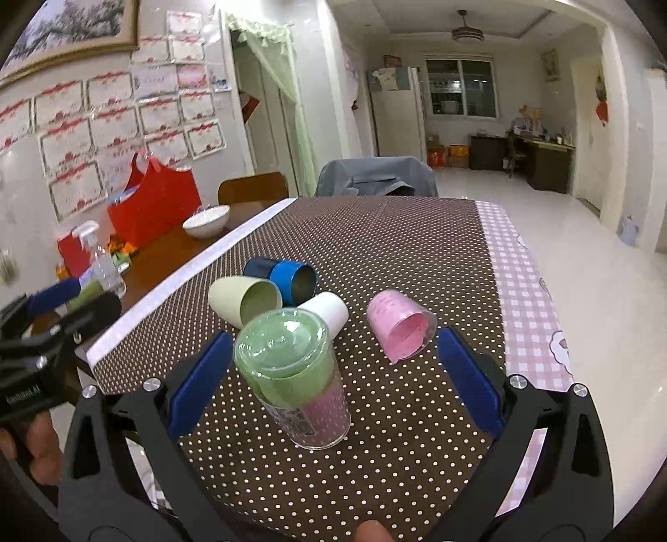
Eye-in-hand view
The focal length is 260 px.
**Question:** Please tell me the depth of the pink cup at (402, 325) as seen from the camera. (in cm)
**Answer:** about 27.4 cm

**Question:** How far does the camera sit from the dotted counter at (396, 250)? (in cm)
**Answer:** about 49.1 cm

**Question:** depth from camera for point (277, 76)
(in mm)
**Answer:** about 1734 mm

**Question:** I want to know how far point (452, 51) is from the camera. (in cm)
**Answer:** about 316.2 cm

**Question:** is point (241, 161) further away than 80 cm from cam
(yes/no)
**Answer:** yes

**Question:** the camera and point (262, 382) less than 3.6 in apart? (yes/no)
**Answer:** no

